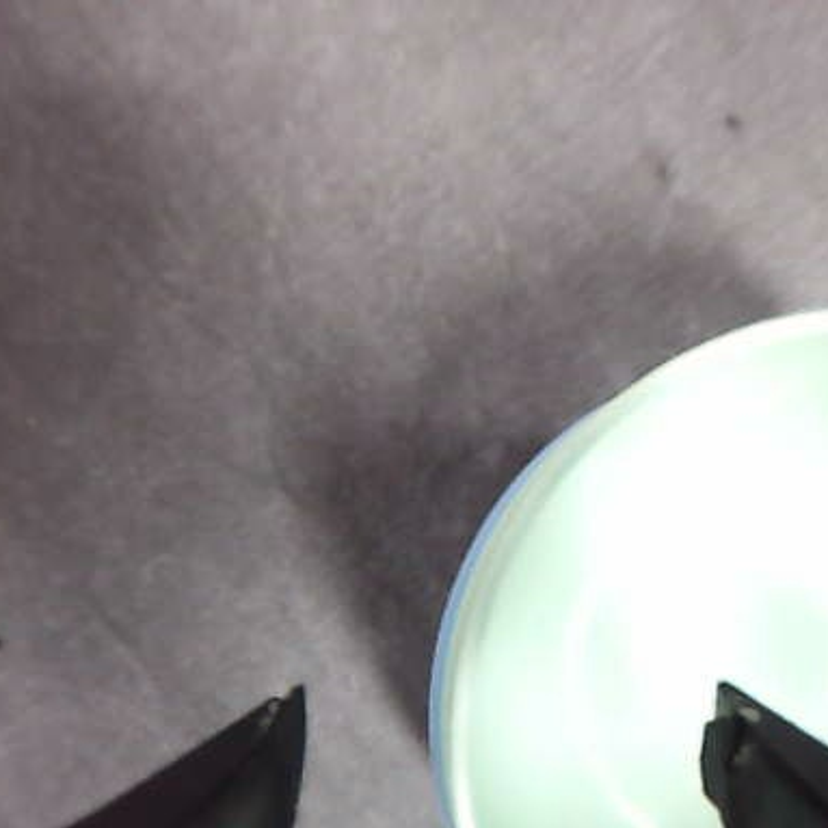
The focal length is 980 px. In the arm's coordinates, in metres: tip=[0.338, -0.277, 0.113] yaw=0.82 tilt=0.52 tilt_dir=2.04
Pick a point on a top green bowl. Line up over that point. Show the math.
Top green bowl: pixel (818, 651)
Going straight down, the gripper lands at: (455, 698)
Error right in the picture ≈ 0.099 m
Error up in the picture ≈ 0.009 m
Picture right, in the arm's axes = (cos(yaw), sin(yaw)) = (cos(0.82), sin(0.82)) = (0.682, 0.731)
Picture up, in the arm's axes = (-sin(yaw), cos(yaw)) = (-0.731, 0.682)
Move = error right × picture right + error up × picture up = 0.099 × (0.682, 0.731) + 0.009 × (-0.731, 0.682) = (0.061, 0.079) m
Target = tip + move = (0.338, -0.277) + (0.061, 0.079) = (0.399, -0.198) m
Distance to move = √(0.061² + 0.079²) = 0.100 m
Lined up before moving (within 0.02 m)? 0.100 ≥ 0.02, so no
